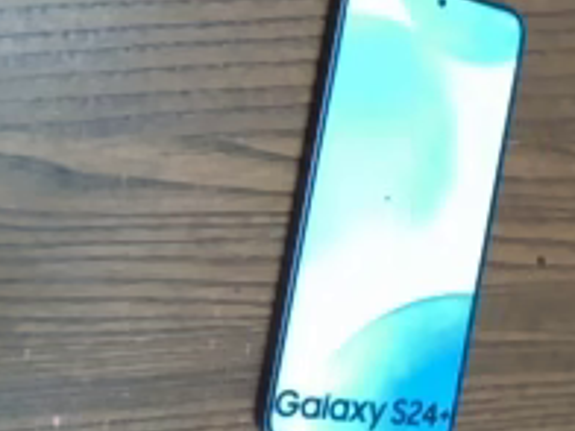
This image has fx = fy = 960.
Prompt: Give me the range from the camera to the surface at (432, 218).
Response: ~32.8 cm

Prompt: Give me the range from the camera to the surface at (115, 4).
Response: ~27.5 cm

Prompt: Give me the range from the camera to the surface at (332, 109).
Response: ~30.6 cm

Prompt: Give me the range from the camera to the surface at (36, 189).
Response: ~27.0 cm

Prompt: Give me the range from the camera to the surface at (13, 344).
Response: ~27.2 cm

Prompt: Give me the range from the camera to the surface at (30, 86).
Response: ~26.6 cm

